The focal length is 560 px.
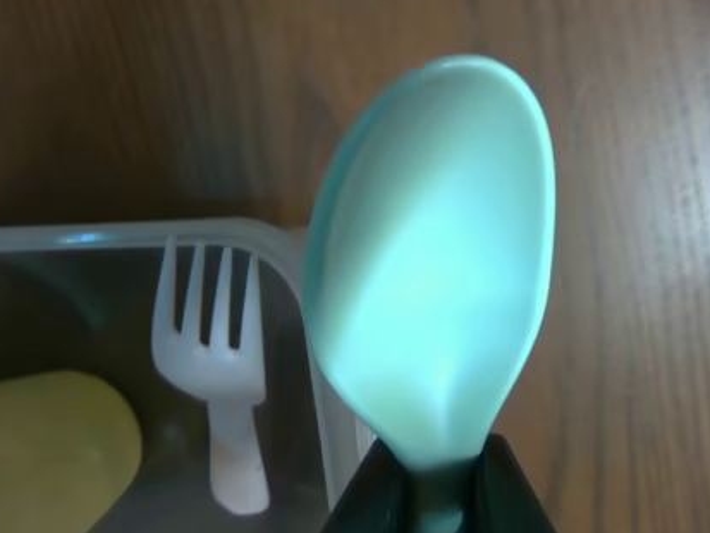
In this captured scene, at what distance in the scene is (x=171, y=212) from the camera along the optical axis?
0.218 meters

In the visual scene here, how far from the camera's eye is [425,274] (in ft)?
0.259

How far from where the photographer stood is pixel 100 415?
216 millimetres

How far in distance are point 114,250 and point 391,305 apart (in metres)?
0.173

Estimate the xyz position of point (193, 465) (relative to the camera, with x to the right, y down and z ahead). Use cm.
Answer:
(-6.4, 8.0, 23.4)

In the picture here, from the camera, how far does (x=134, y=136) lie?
8.50 inches

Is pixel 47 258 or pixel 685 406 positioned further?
pixel 47 258

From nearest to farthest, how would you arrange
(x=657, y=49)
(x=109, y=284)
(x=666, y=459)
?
(x=657, y=49) < (x=666, y=459) < (x=109, y=284)

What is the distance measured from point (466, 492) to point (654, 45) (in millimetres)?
170

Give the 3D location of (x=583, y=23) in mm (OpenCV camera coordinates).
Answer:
(77, -82, 179)

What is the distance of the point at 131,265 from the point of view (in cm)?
22.3

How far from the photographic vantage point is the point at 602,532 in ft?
0.686

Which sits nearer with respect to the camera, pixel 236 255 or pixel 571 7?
pixel 571 7

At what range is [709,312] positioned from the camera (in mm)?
187

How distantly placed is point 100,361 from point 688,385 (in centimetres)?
22.6

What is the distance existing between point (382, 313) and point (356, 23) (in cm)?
14.5

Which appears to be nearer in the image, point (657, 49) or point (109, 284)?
point (657, 49)

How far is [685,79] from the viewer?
17.6cm

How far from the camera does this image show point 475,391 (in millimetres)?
83

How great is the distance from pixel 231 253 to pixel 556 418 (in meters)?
0.138

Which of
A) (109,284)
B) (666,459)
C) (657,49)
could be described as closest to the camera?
(657,49)

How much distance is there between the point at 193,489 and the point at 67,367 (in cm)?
7.0

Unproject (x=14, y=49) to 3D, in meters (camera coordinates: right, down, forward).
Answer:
(-0.122, -0.079, 0.219)
